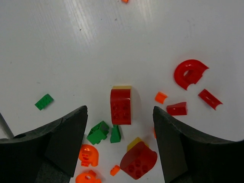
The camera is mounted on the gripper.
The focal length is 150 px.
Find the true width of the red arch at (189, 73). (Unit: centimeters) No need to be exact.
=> It's about 4 cm across.
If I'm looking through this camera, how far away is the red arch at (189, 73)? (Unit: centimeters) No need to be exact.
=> Its depth is about 24 cm.
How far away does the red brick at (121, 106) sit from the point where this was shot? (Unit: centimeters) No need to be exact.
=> Estimated at 24 cm.
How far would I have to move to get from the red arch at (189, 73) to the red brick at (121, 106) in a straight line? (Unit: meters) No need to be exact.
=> Around 0.12 m.
